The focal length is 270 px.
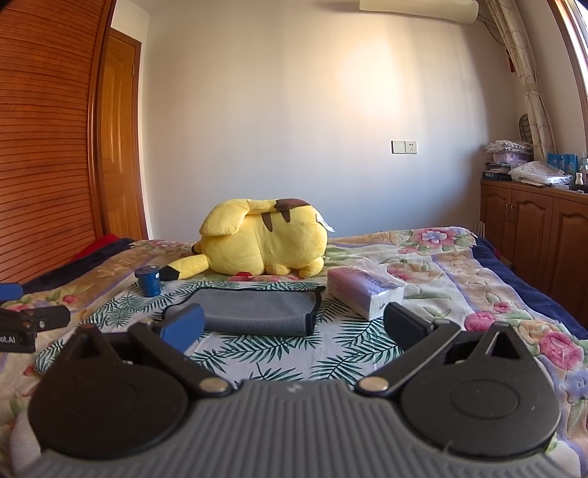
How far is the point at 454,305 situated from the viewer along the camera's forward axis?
19.89 inches

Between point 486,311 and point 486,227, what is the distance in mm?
1347

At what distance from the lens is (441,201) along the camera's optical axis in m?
1.593

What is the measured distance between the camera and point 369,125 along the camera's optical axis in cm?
155.2

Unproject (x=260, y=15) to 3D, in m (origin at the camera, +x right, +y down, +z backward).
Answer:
(-0.251, -1.607, -1.424)

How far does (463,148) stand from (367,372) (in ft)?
5.640

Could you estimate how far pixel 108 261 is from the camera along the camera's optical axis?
78.0 centimetres

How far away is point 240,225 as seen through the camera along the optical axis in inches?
29.67

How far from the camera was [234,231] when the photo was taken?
2.425ft

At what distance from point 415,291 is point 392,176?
3.933 ft

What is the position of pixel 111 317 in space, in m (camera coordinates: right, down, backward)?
(-0.401, 0.164, -0.478)

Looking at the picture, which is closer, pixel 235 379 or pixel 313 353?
pixel 235 379

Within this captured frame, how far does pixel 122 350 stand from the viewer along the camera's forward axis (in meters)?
0.075

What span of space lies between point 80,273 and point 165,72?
1705 millimetres

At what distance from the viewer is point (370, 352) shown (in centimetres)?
37.7

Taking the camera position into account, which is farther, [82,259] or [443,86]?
[443,86]

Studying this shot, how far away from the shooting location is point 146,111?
169.7 cm

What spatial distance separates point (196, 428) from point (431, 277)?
2.383ft

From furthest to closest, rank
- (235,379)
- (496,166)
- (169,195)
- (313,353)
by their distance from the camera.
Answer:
(169,195) → (496,166) → (313,353) → (235,379)

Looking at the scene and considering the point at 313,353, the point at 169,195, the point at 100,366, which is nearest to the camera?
the point at 100,366

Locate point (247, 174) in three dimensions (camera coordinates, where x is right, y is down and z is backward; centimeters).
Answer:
(-32.0, -44.2, -172.9)

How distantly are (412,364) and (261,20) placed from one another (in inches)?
83.42

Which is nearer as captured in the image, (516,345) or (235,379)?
(516,345)
